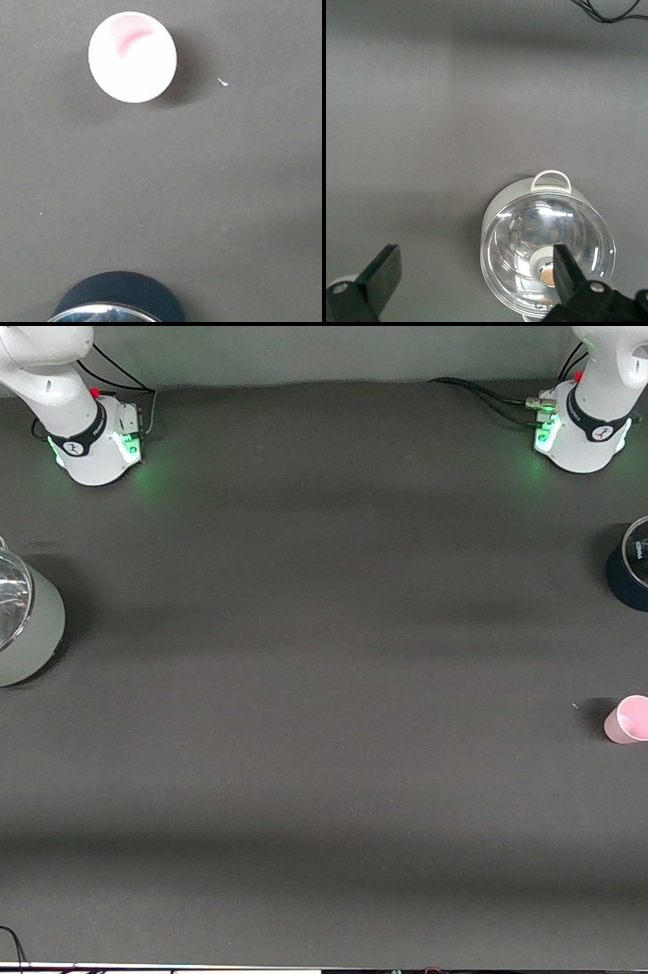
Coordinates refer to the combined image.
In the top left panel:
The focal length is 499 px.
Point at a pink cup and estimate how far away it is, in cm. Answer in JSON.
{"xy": [132, 57], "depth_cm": 50.1}
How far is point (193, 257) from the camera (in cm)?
56.4
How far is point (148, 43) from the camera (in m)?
0.50
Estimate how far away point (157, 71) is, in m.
0.47
